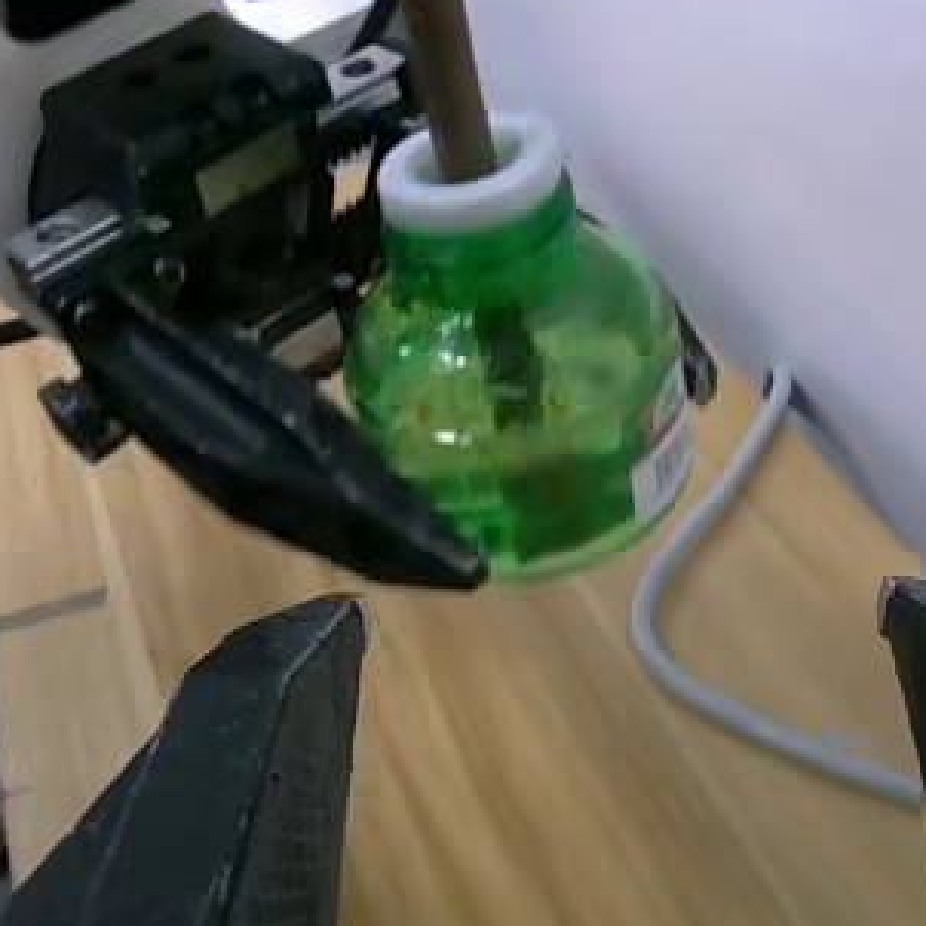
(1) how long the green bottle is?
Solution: About 59 mm
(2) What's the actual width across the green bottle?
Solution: About 42 mm
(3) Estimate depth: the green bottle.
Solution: About 152 mm
